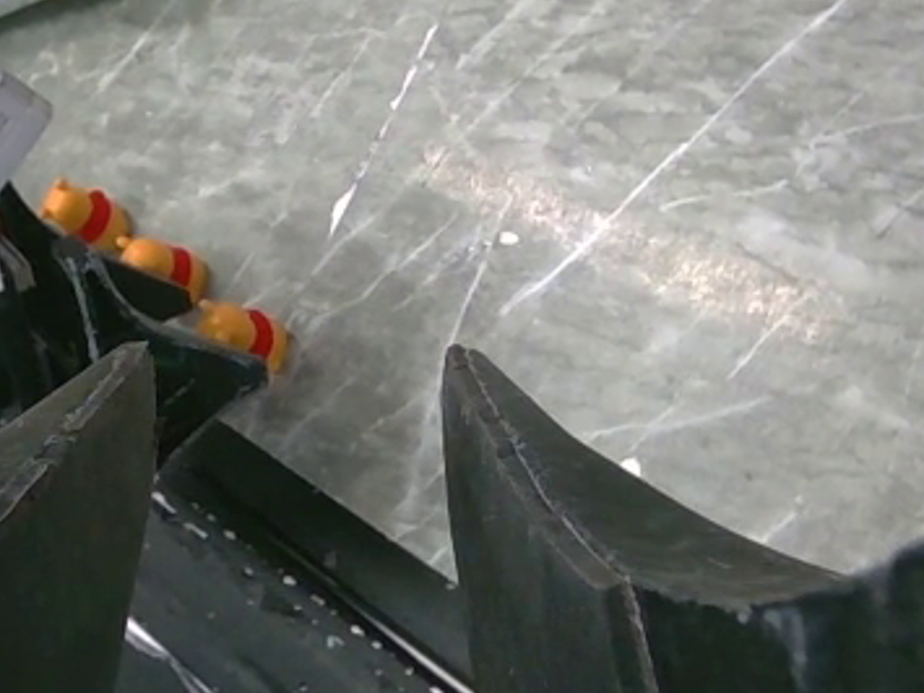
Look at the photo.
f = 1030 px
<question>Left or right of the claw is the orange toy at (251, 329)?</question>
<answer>left</answer>
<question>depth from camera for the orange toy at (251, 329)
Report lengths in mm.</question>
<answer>451</answer>
